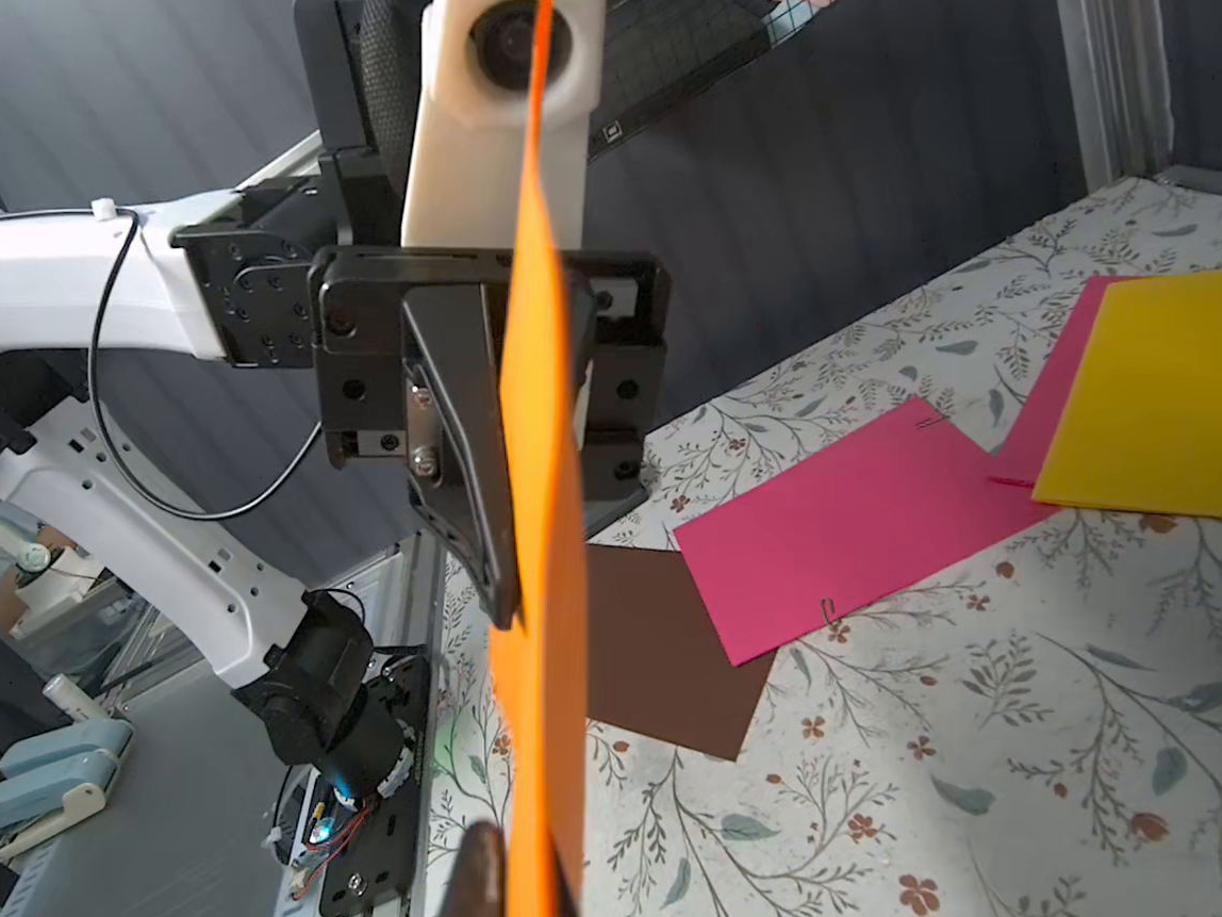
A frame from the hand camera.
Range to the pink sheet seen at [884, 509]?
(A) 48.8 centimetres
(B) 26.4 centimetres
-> A
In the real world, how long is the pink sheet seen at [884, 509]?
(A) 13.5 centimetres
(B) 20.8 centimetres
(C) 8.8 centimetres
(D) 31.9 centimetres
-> B
